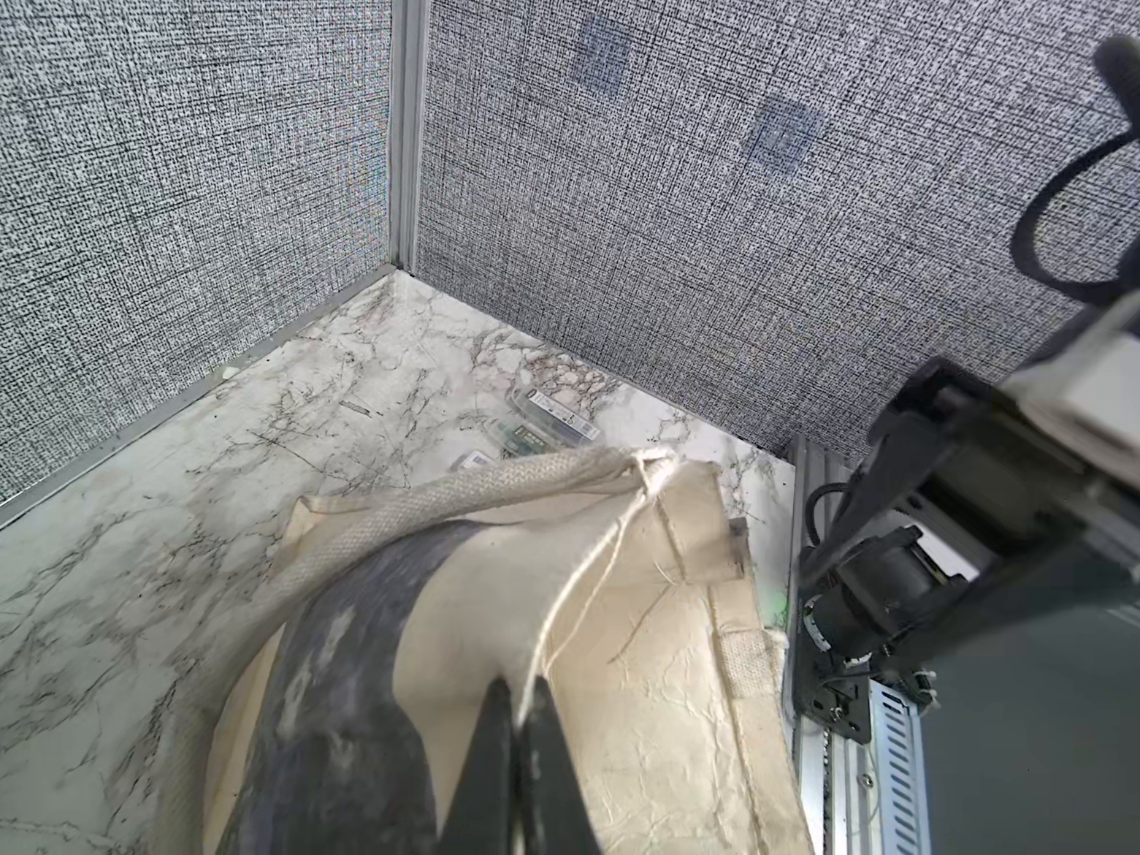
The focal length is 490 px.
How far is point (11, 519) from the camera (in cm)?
43.3
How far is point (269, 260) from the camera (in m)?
0.604
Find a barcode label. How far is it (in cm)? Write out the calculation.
Pixel: (540, 400)
Opposite edges: (532, 393), (597, 436)
Size in the image = √((597 − 532)² + (436 − 393)²) = 78 px
Actual size ≈ 10.6 cm
Distance = focal length × actual size ÷ size in the image = 490 × 10.6 ÷ 78 = 66.6 cm
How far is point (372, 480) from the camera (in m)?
0.538
